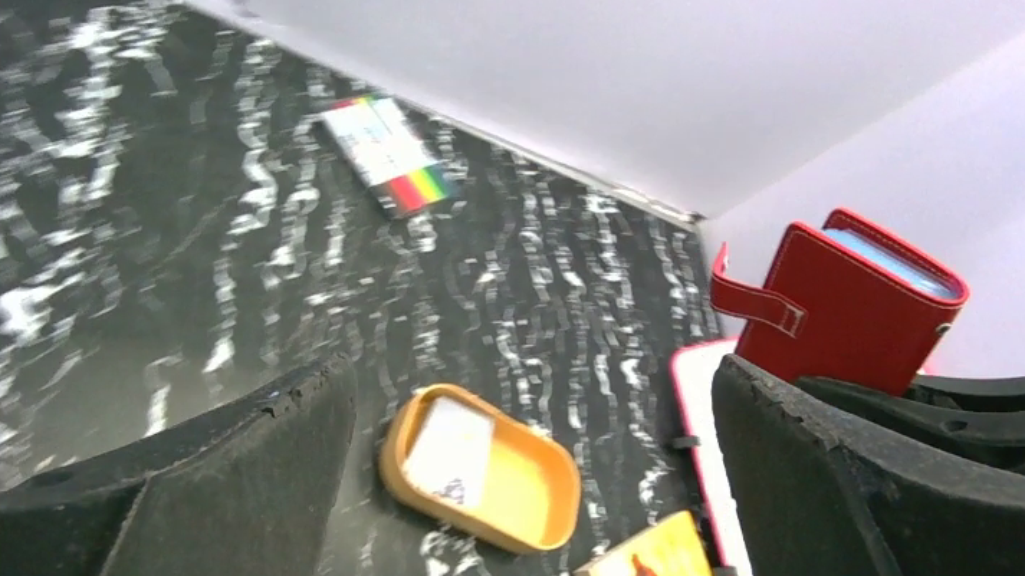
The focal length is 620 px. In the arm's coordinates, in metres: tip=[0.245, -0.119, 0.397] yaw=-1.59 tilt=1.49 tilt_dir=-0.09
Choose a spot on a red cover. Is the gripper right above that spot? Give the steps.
Red cover: pixel (843, 323)
Going straight down, the gripper lands at: (159, 574)
Offset right in the picture ~ 0.182 m
Offset up in the picture ~ 0.081 m
Picture right, in the arm's axes = (cos(yaw), sin(yaw)) = (cos(-1.59), sin(-1.59)) = (-0.019, -1.000)
Picture up, in the arm's axes = (-sin(yaw), cos(yaw)) = (1.000, -0.019)
Move = offset right * picture right + offset up * picture up = 0.182 * (-0.019, -1.000) + 0.081 * (1.000, -0.019) = (0.078, -0.184) m
Goal = tip + move = (0.245, -0.119) + (0.078, -0.184) = (0.323, -0.303) m
Distance to move = sqrt(0.078**2 + (-0.184)**2) = 0.200 m
Lined up (within 0.02 m)? 0.200 >= 0.02, so no
